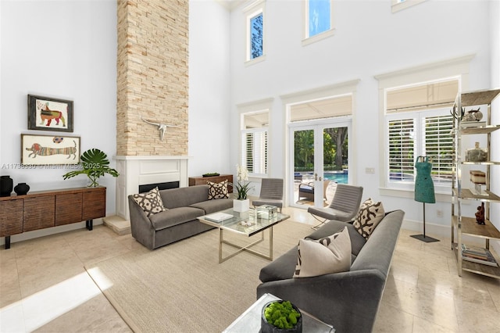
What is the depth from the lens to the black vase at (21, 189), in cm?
354.1
